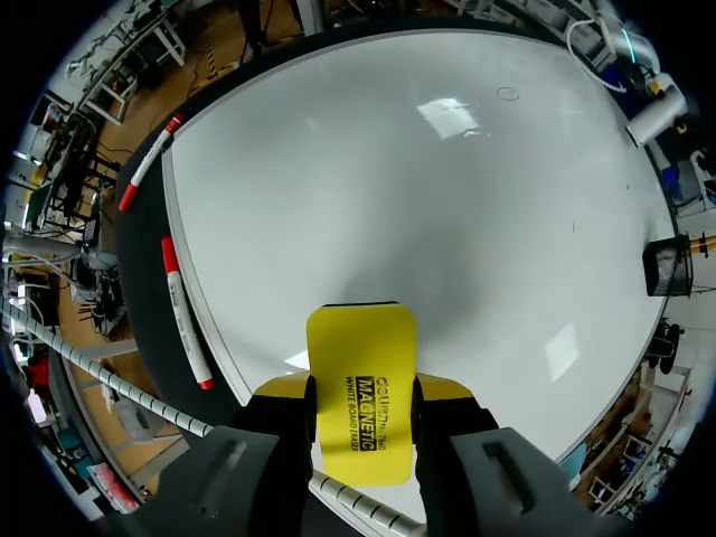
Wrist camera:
The range from the camera to the point at 272,212 is 17 cm.
The range from the camera to the point at 535,398 is 15 cm.
The image puts the point at 418,234 at a depth of 16 cm.
The camera's distance to the point at 285,157 comes out to 17 cm.
